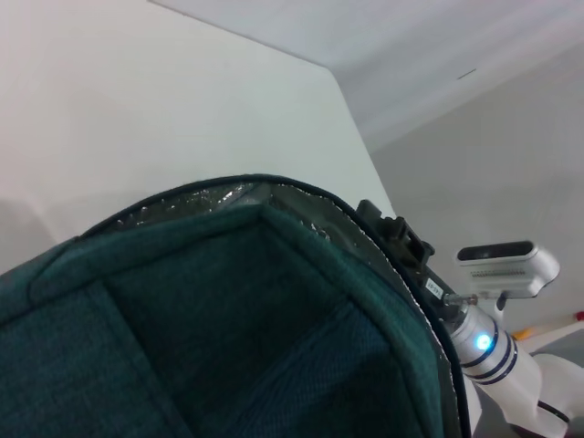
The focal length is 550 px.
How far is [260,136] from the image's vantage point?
614 mm

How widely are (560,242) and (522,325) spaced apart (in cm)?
27.1

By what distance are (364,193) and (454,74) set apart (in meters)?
0.531

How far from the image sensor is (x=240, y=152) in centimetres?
56.6

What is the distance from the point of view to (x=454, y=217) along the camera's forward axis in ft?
5.316

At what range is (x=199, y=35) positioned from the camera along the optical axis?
23.09 inches

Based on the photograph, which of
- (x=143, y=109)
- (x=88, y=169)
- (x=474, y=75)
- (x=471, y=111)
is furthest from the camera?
(x=471, y=111)

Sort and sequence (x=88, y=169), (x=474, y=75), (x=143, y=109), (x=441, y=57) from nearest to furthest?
(x=88, y=169), (x=143, y=109), (x=441, y=57), (x=474, y=75)

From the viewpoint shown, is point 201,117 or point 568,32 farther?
point 568,32

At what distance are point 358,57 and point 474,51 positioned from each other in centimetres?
32.8

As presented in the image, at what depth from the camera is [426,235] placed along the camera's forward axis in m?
1.665

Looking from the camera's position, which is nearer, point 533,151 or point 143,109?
point 143,109

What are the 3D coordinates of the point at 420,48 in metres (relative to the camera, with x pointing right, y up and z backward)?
(0.226, 0.291, -0.943)

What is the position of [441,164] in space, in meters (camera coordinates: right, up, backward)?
(0.444, 0.163, -1.596)

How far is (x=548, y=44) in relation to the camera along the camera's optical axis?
4.130 feet

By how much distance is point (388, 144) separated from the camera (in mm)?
1633

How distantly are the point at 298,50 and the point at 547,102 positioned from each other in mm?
960

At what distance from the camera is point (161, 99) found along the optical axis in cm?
49.0

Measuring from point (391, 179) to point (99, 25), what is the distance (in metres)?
1.291

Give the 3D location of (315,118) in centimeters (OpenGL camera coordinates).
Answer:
(4.0, 14.1, -75.9)

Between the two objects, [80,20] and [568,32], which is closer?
[80,20]

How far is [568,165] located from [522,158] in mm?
112

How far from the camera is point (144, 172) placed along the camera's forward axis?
434 millimetres
